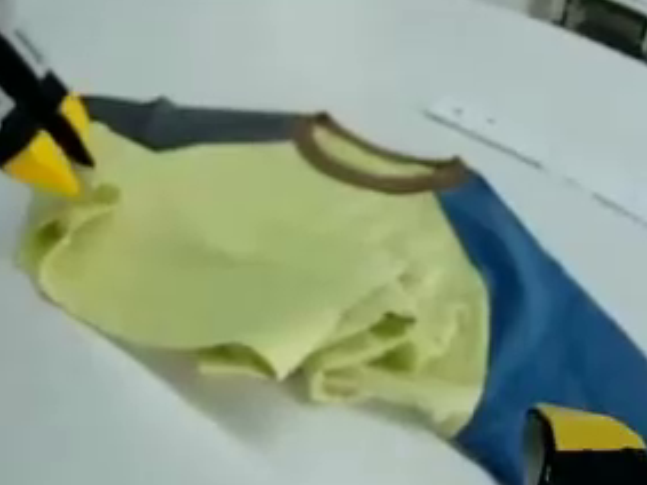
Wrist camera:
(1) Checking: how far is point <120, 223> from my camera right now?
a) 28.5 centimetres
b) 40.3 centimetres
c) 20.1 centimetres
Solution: a
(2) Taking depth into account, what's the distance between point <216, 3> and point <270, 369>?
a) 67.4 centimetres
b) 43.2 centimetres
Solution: a
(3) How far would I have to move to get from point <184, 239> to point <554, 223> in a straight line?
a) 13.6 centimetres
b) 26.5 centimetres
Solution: b
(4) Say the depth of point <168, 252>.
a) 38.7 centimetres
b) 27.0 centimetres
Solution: b
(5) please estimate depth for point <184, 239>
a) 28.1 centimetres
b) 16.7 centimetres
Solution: a
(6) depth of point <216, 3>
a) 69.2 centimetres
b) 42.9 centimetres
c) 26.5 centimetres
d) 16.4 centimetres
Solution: a
